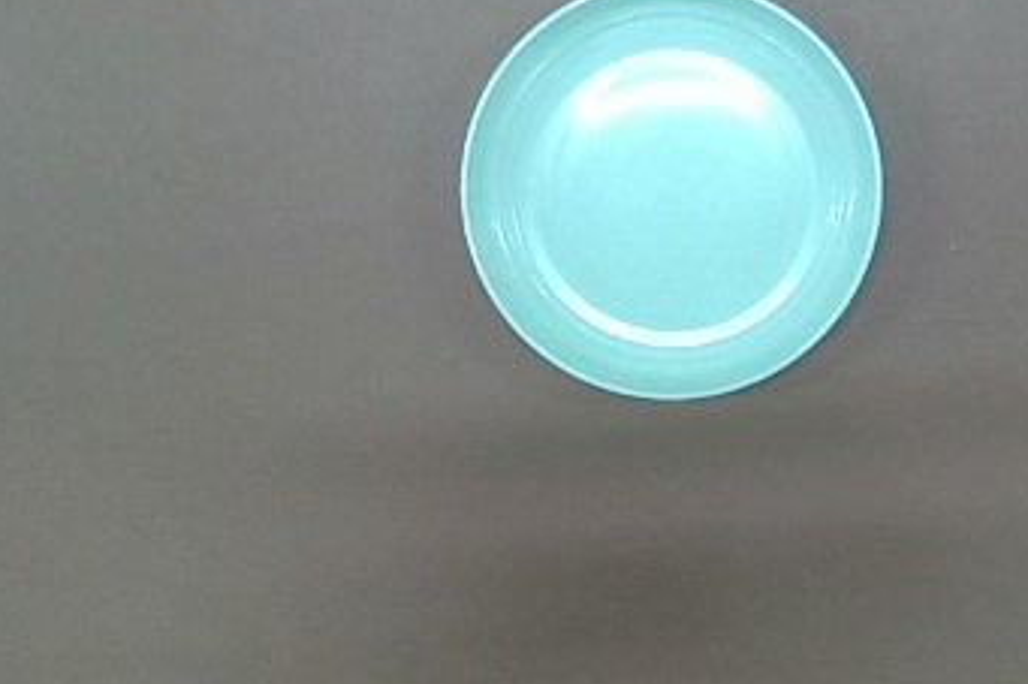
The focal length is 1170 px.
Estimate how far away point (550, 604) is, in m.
0.597
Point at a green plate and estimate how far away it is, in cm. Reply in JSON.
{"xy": [673, 191], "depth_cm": 56.5}
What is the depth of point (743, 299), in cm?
56.9
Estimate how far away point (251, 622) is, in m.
0.602
